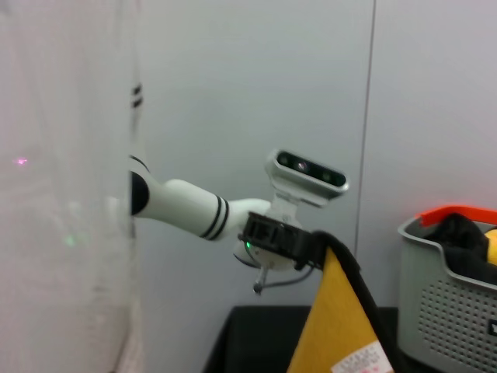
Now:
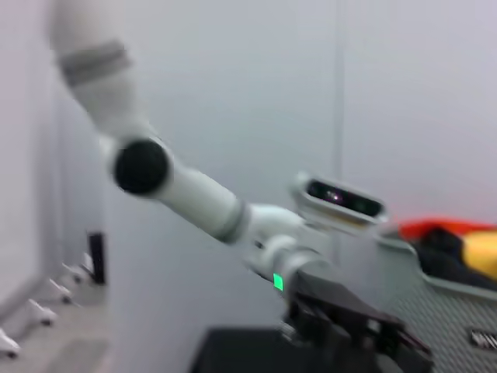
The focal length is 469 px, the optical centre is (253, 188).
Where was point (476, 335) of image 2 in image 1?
out of view
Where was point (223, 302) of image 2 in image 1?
[249, 285]
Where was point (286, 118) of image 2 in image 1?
[311, 109]
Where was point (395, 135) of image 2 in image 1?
[418, 125]
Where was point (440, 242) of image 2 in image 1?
[457, 229]
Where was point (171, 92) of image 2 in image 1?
[198, 84]
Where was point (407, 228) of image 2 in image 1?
[426, 217]
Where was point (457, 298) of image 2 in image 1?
[480, 294]
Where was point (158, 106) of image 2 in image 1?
[185, 99]
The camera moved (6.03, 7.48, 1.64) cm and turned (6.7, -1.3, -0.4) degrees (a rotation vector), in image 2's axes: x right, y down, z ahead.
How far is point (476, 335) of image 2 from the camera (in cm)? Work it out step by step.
In image 1: out of view, so can't triangulate
Depth by eye ≈ 54.7 cm
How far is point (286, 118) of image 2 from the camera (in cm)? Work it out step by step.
In image 1: (311, 109)
Lens distortion: small
Without the rotation = (311, 109) rotated by (-6.7, 1.3, 0.4) degrees = (321, 165)
Shift in y = 165 - 118 = 47 px
Pixels from centre = 165 - 188 = -23 px
Depth = (focal length · move down - pixels from centre · move ahead) / shift = (469 · 7.48 - (-23) · 1.64) / 47 = (3508.12 - (-37.72)) / 47 = 3545.84 / 47 = 75.4 cm
